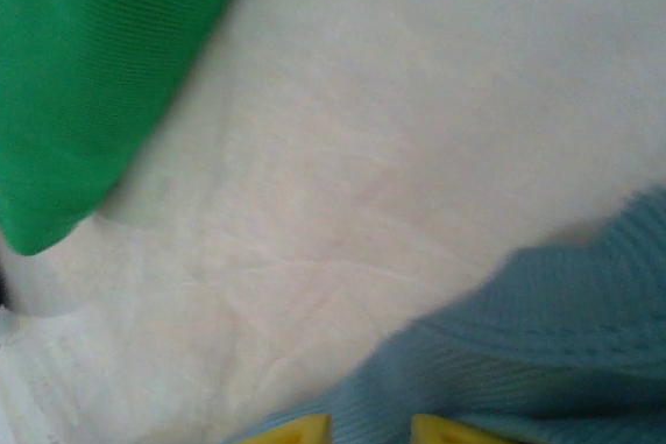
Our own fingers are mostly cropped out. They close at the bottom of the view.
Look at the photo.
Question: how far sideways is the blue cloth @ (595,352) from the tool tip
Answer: Right 0.035 m

